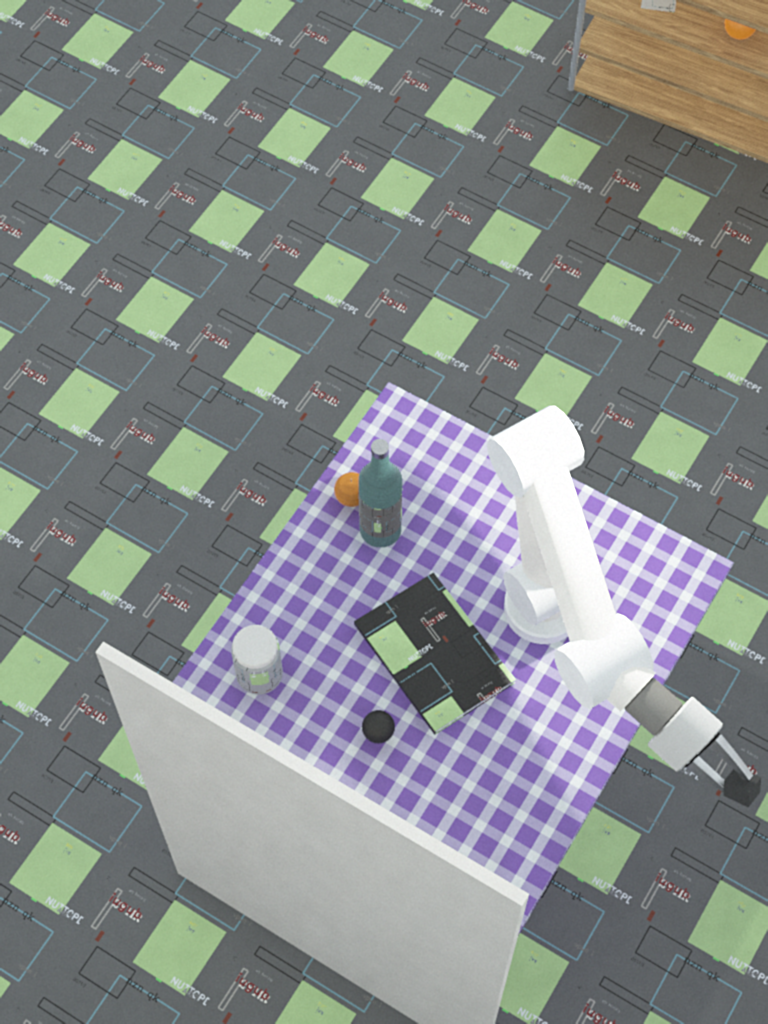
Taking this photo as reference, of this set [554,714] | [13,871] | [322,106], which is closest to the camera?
[554,714]

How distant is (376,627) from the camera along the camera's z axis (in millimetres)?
3086

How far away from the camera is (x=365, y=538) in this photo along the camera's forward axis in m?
3.169

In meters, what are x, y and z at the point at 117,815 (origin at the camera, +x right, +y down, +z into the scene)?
(-0.577, 0.657, 3.812)

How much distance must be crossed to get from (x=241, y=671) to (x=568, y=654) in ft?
1.971

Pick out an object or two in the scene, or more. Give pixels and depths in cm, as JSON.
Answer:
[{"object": "block", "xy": [741, 788], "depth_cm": 264.2}, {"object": "ball", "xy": [378, 726], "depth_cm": 295.9}]

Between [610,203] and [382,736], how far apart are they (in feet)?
6.823

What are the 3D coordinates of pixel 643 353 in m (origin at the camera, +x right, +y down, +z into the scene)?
(0.642, -0.392, 4.358)

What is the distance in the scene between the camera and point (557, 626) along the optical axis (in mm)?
3066

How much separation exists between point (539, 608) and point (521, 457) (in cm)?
36.7

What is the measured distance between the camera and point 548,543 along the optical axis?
271.2cm

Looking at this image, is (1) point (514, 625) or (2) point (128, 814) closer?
(1) point (514, 625)

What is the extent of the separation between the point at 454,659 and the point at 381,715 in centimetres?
17.7

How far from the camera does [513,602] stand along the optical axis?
10.021ft

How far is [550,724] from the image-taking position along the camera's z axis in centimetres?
301.9

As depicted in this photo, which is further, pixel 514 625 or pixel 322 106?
pixel 322 106

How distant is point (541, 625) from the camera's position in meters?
3.067

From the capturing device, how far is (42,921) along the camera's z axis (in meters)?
3.705
